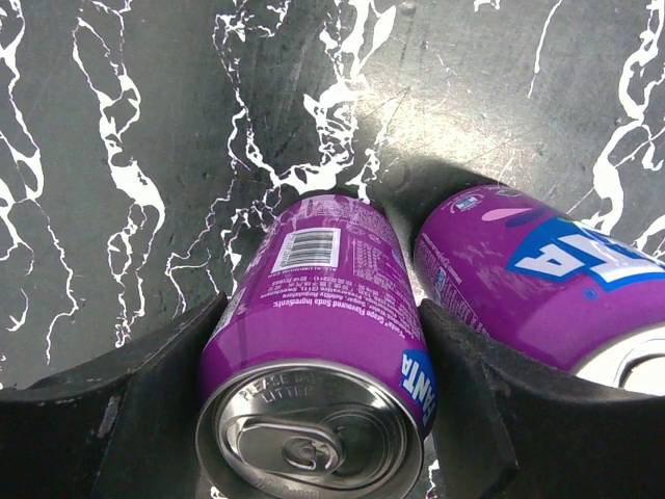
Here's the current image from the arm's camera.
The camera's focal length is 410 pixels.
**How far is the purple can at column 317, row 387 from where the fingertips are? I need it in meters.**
It's 0.064 m.

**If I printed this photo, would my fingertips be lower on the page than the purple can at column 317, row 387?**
No.

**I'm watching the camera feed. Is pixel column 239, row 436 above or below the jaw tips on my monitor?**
Pixel column 239, row 436 appears below the jaw tips in the photo.

